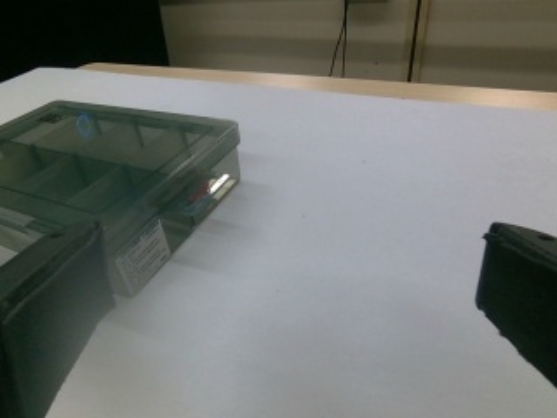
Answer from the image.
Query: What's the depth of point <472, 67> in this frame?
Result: Close to 134.0 centimetres.
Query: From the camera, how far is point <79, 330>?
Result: About 7.6 centimetres from the camera.
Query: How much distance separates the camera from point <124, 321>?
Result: Its depth is about 18.8 centimetres.
